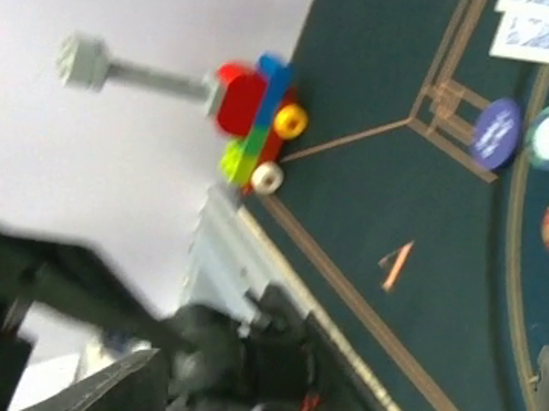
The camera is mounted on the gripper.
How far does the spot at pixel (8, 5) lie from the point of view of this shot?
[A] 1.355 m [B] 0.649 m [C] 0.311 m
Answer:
[B] 0.649 m
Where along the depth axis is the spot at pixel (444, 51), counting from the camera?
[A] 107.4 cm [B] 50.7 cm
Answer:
[B] 50.7 cm
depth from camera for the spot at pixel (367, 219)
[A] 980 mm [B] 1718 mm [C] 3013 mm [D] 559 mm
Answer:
[D] 559 mm
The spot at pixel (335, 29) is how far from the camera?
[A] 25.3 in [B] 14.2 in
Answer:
[A] 25.3 in
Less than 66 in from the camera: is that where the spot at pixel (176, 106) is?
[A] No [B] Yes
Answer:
[B] Yes
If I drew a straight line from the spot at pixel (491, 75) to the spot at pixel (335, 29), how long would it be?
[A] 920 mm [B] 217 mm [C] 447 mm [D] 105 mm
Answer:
[B] 217 mm
